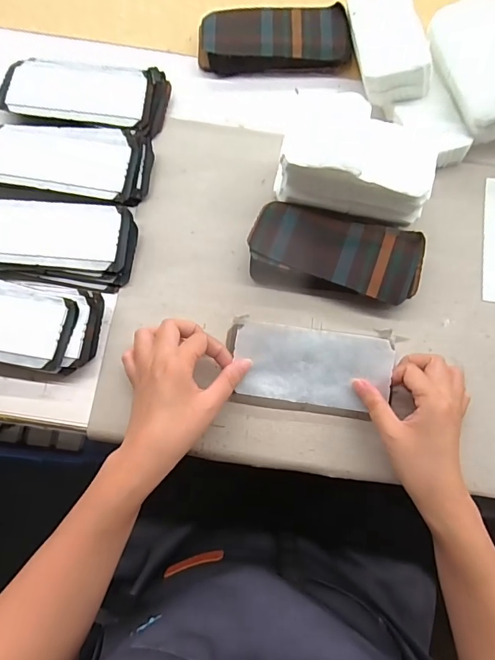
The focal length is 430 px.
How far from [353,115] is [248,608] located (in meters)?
0.50

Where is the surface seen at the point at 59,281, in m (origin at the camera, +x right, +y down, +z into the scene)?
(-0.194, -0.049, 0.451)

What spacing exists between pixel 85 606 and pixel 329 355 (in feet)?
0.96

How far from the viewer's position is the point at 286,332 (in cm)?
40.3

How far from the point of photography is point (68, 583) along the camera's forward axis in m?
0.32

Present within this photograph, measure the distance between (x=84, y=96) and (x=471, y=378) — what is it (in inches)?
20.25

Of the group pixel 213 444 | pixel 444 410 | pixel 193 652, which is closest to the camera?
pixel 193 652

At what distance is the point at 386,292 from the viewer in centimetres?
42.2

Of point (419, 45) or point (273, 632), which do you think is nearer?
point (273, 632)

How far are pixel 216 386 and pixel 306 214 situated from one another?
208 millimetres

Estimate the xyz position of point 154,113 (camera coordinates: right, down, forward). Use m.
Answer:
(-0.105, -0.245, 0.503)

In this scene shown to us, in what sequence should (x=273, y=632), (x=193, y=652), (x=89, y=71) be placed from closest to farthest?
(x=193, y=652), (x=273, y=632), (x=89, y=71)

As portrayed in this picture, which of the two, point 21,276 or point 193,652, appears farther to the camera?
point 21,276

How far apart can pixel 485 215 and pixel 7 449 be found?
103.5 cm

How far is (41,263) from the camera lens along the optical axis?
0.43m

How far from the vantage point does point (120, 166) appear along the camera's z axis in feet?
1.53

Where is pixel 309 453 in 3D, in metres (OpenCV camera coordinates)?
(0.059, 0.118, 0.399)

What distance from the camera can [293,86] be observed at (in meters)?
0.52

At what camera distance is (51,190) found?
0.47 meters

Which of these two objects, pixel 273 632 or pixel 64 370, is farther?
pixel 64 370

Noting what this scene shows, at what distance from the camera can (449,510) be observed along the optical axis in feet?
1.07

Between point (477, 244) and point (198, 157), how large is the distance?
324 mm

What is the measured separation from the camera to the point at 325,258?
0.43 meters
